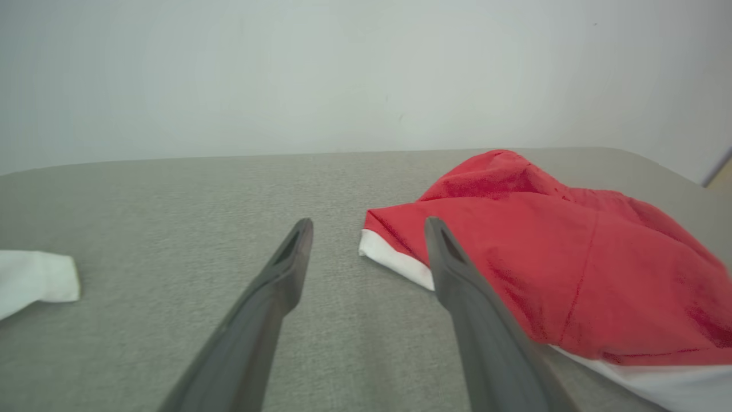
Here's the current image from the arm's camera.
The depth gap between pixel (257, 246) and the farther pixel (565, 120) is 432 millimetres.
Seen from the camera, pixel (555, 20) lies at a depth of 516 millimetres.
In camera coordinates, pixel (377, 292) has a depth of 196 millimetres.
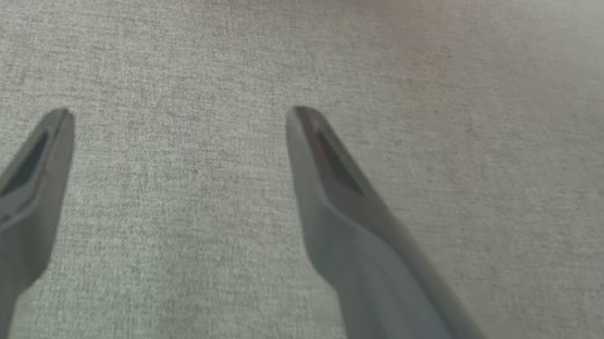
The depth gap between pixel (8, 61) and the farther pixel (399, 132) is 54 millimetres.
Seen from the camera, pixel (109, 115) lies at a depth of 179 millimetres.
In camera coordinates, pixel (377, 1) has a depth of 281 millimetres.
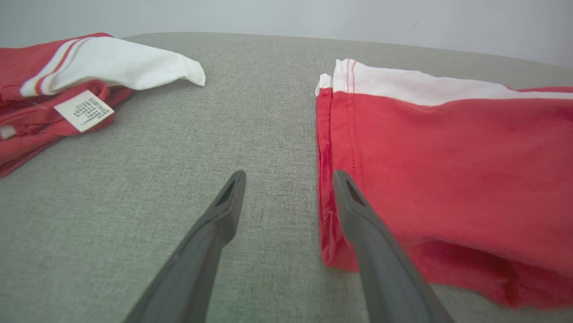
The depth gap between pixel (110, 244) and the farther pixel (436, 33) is 372 millimetres.
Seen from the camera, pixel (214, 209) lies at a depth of 84 millimetres.
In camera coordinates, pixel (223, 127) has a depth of 172 millimetres.
